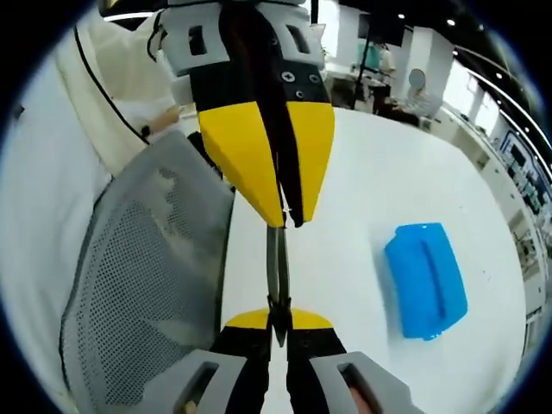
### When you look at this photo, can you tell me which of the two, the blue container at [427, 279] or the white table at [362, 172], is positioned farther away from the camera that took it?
the white table

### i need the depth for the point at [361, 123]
around 503 mm

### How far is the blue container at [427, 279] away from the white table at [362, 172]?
around 251 mm

